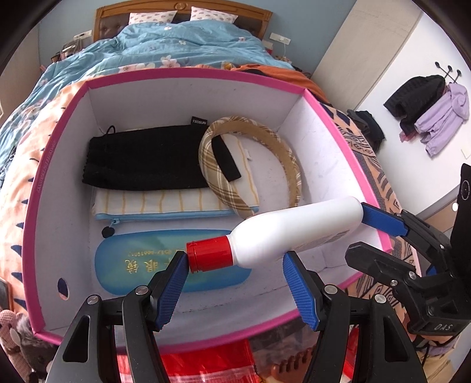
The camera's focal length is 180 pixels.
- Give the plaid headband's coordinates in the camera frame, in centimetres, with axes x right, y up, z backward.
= (-2.3, 3.9, -17.9)
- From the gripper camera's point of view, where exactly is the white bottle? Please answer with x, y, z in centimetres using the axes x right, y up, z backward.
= (4.1, -1.5, -11.8)
